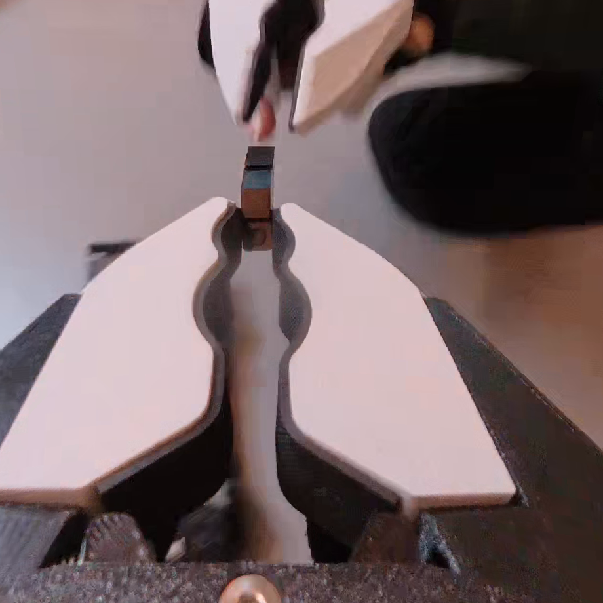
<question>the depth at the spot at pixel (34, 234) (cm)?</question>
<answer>I'd estimate 31 centimeters.</answer>
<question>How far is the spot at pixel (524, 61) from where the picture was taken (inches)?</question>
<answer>Roughly 13 inches from the viewpoint.</answer>
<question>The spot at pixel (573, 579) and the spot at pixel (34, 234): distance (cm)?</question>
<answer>Best guess: 32 centimeters.</answer>
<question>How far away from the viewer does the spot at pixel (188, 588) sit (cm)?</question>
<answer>5 centimeters or so.</answer>
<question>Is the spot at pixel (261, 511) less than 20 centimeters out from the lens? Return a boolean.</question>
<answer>false</answer>
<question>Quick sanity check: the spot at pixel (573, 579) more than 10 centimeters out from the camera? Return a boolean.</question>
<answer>false</answer>
